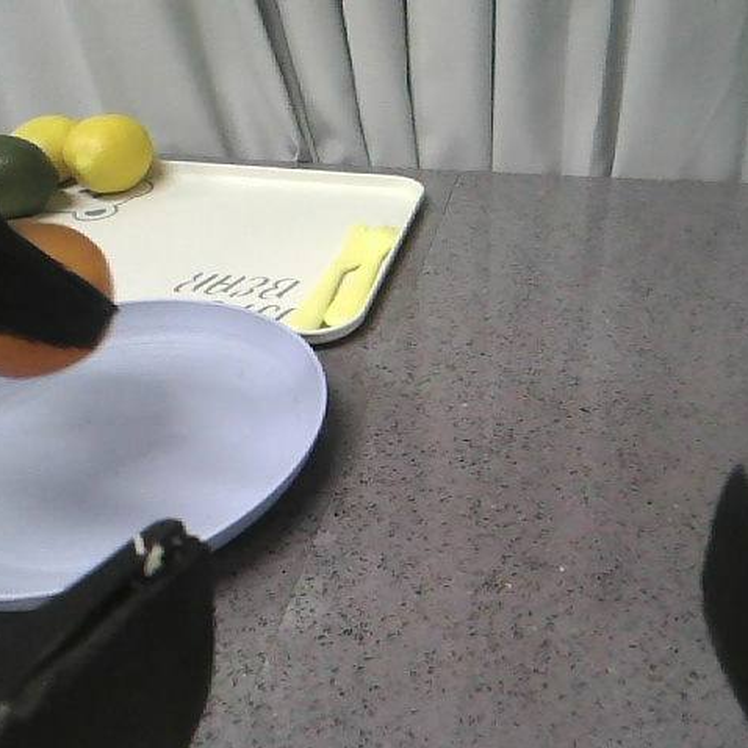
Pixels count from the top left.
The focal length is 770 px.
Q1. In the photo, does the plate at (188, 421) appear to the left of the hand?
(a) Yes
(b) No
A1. (a)

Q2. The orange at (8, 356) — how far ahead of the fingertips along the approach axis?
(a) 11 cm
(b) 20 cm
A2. (b)

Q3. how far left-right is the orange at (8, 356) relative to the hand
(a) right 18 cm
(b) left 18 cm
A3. (b)

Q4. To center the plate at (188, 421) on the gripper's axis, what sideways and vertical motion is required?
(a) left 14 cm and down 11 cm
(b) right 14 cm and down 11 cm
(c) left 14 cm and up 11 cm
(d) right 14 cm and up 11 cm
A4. (a)

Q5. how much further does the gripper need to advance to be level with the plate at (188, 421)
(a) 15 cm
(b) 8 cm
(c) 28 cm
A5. (c)

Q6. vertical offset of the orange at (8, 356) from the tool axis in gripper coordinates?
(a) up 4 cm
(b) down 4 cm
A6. (b)

